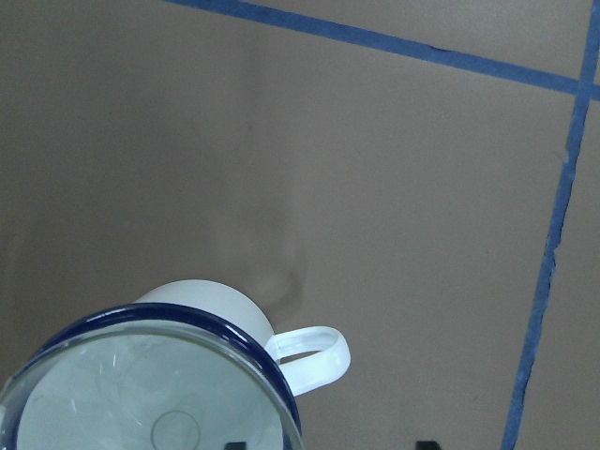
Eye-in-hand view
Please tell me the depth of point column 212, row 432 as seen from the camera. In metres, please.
About 0.178 metres.
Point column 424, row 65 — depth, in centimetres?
About 26.0 centimetres.
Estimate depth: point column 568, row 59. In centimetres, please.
About 26.6 centimetres.
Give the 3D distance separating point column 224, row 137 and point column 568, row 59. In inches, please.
About 8.5 inches.
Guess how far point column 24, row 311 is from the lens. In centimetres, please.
About 25.0 centimetres.
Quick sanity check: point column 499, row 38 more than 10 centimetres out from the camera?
Yep.
